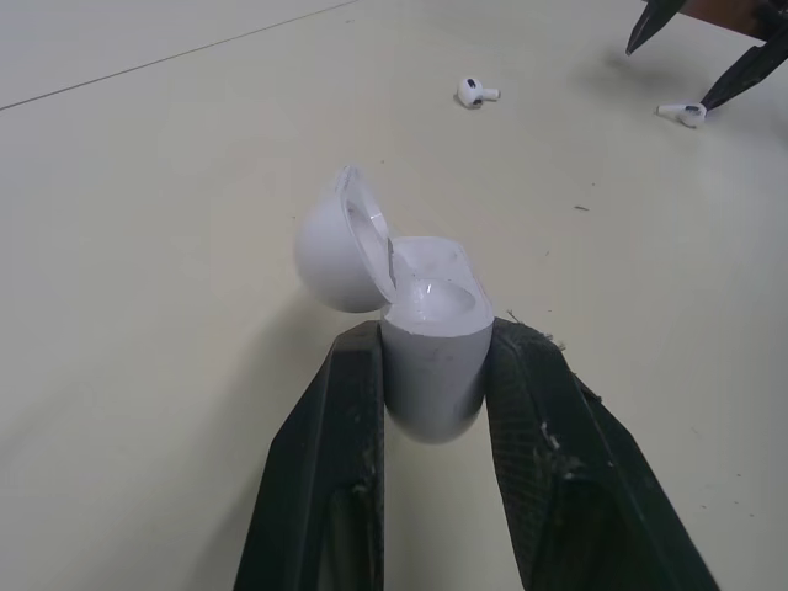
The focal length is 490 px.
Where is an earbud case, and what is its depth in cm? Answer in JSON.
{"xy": [425, 321], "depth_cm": 8.1}
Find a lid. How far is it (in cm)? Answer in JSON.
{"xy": [334, 254], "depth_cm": 8.6}
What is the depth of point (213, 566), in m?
0.108
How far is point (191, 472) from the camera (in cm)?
12.0
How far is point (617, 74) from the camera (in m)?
0.379
